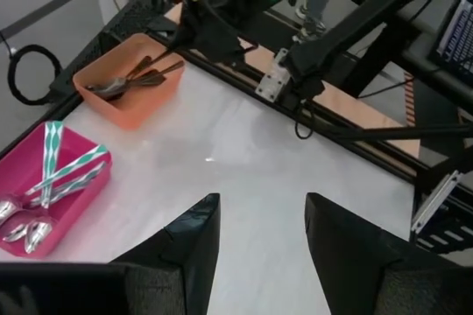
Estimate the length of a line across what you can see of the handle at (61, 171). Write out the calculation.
Actual size ≈ 13.3 cm
Edges: (25, 192), (105, 147)
Apparent size = √((105 - 25)² + (192 - 147)²) = 92 px
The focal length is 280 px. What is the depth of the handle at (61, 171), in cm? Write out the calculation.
Distance = focal length · actual size / apparent size = 280 · 13.3 / 92 = 40.5 cm
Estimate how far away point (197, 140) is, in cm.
57.8
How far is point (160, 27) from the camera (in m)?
0.681
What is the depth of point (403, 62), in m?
0.845
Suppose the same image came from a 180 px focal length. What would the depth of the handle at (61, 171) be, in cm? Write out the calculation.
Distance = focal length · actual size / apparent size = 180 · 13.3 / 92 = 26.0 cm
